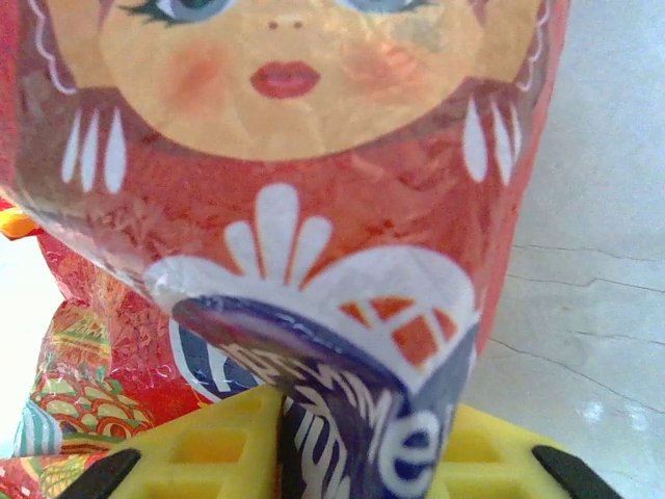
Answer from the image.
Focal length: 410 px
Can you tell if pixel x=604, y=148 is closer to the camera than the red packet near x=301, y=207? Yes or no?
No
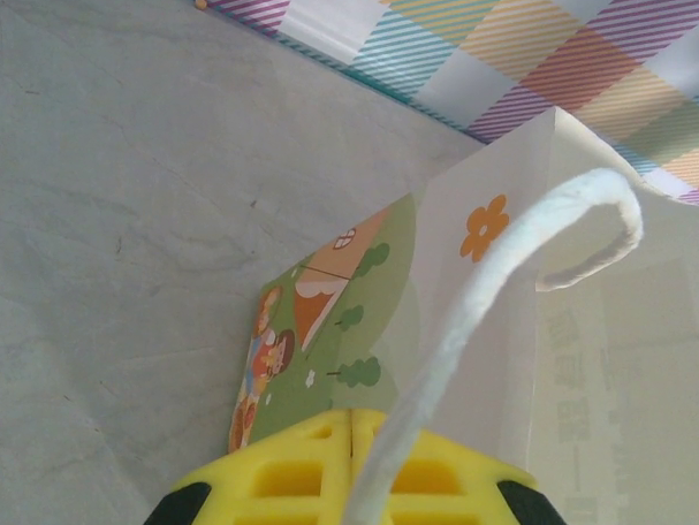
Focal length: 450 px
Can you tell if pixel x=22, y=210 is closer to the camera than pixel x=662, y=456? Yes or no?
No
